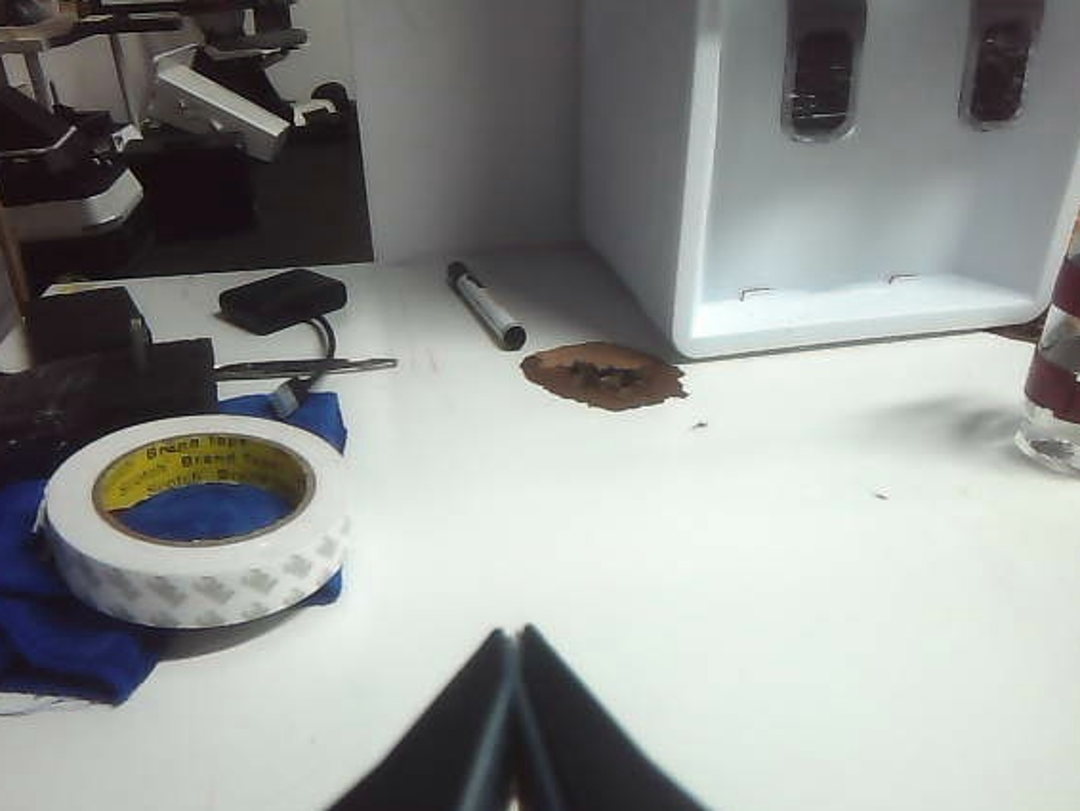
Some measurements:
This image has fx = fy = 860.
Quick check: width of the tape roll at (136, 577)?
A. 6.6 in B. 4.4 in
B. 4.4 in
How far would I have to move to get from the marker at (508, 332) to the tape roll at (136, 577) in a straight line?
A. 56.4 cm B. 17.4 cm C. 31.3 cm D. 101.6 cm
C. 31.3 cm
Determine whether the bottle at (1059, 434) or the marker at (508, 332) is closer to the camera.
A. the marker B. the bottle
B. the bottle
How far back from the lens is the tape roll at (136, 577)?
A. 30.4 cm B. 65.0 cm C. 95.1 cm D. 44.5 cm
A. 30.4 cm
